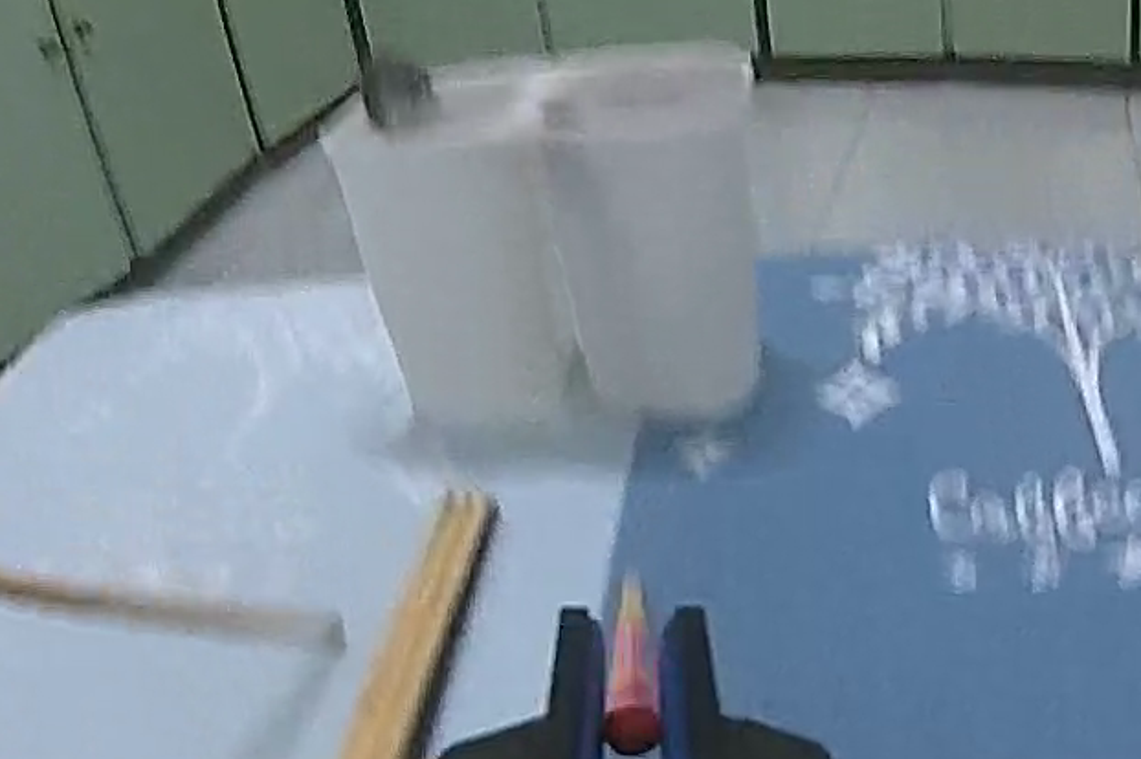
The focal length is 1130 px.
The real width of the white container at (648, 184) is roughly 7.1 cm.
Along its longest axis, the white container at (648, 184) measures 14.1 cm.
Between the white container at (648, 184) and the blue cloth at (995, 549), the distance is 16.5 cm.
The camera depth at the blue cloth is 34.6 cm.
The white container at (648, 184) is at a depth of 37.2 cm.
